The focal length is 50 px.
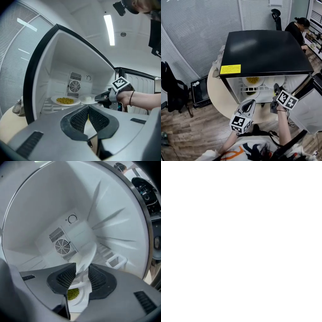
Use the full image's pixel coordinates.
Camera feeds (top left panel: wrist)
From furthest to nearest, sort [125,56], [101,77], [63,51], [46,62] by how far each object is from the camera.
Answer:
[125,56] → [101,77] → [63,51] → [46,62]

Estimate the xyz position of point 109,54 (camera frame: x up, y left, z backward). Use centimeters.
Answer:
(168.5, -176.5, -243.1)

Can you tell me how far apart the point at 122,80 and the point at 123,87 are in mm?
39

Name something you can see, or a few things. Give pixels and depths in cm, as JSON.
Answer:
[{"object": "white plate", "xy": [90, 99], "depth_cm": 22.6}]

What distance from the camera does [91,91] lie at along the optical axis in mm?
425

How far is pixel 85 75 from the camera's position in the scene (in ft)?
1.327

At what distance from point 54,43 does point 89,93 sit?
40.6 cm

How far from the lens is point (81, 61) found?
24.4 centimetres

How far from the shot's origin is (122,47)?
1743mm

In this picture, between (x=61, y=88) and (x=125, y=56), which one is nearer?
(x=61, y=88)

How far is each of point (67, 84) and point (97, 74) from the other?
10.13 inches

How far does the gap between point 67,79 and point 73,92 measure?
10.0 centimetres

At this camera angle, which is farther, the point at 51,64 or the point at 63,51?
the point at 51,64

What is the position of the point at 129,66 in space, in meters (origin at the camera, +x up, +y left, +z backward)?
(0.782, -2.525, -1.685)

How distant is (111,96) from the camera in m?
0.151

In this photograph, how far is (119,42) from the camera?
1522 mm

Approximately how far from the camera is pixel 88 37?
1908 mm

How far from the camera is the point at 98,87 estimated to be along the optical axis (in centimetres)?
37.0
